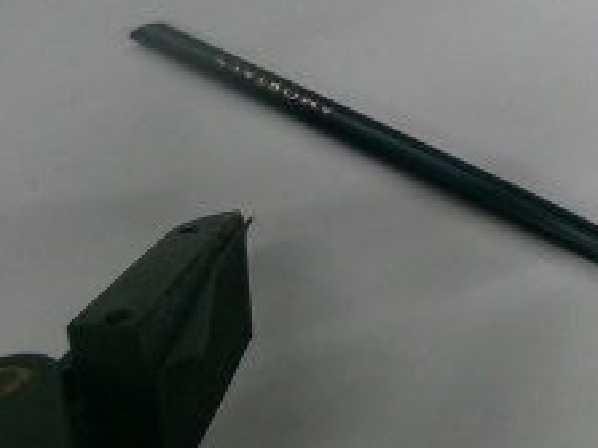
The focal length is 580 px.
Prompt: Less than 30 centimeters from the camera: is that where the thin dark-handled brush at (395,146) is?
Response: Yes.

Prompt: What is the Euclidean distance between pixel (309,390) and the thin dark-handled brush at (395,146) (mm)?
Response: Approximately 53 millimeters.

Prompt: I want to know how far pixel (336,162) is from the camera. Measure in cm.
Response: Around 11.9 centimeters.

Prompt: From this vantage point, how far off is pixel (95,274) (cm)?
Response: Looks like 11.8 centimeters.

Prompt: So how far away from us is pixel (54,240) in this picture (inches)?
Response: It's roughly 4.6 inches from the lens.

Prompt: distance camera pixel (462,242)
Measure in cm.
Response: It's about 12.2 centimeters away.

